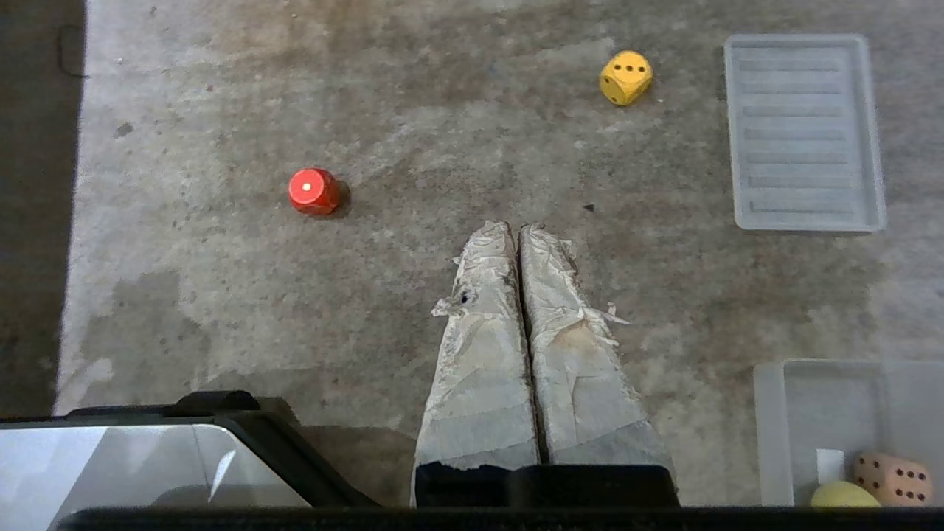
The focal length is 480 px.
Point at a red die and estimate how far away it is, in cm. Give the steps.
Pixel: (313, 191)
Opposite edges: (287, 191), (340, 191)
Apparent size = 340 - 287 = 53 px
Physical size: about 6.5 cm
Depth = focal length * physical size / apparent size = 480 * 6.5 / 53 = 58.9 cm
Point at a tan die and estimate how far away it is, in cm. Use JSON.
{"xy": [894, 479], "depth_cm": 52.0}
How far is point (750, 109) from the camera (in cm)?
64.3
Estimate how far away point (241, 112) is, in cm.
69.1
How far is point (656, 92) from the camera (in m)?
0.655
